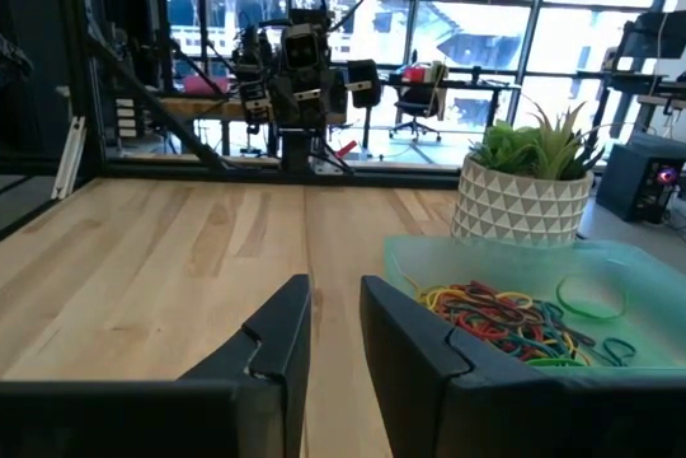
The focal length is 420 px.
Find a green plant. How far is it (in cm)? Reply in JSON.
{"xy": [529, 152], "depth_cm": 41.9}
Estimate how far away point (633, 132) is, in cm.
318.2
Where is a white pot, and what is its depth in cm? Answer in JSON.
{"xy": [520, 210], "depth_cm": 41.3}
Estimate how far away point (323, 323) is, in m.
0.380
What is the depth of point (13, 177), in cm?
74.3
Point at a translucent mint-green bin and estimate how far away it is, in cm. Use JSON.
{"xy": [665, 325], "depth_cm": 37.9}
